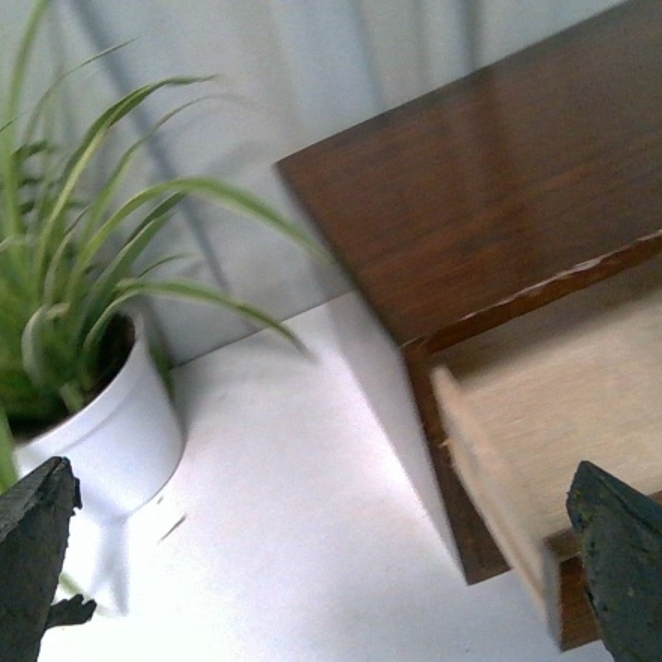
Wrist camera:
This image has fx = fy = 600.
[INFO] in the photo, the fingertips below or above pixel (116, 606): above
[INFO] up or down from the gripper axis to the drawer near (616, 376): down
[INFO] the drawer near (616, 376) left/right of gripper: right
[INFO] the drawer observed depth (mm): 302
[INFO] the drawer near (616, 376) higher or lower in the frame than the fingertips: higher
